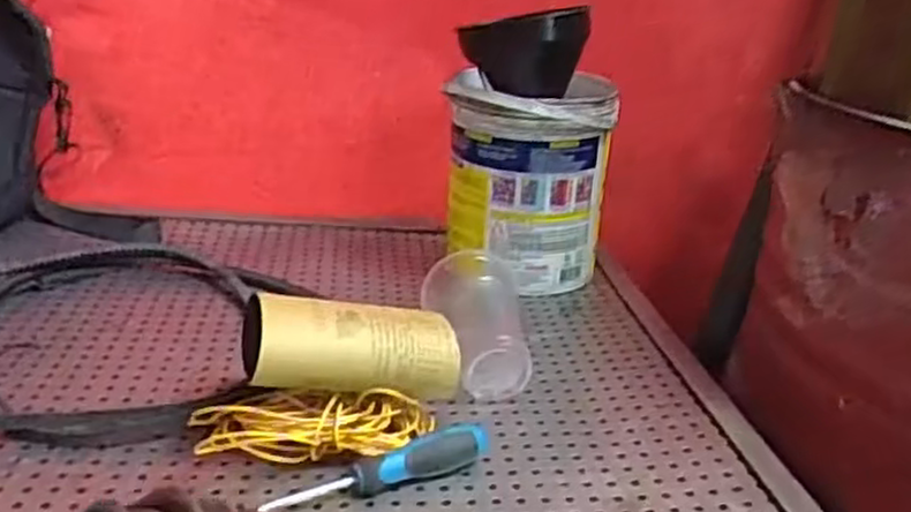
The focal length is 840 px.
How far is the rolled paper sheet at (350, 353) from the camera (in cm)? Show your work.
Opposite edges: (242, 338), (461, 356)
Physical size ≈ 15.4 cm
Size in the image = √((461 - 242)² + (356 - 338)²) = 220 px
Distance from the camera = focal length × physical size / size in the image = 840 × 15.4 / 220 = 58.8 cm
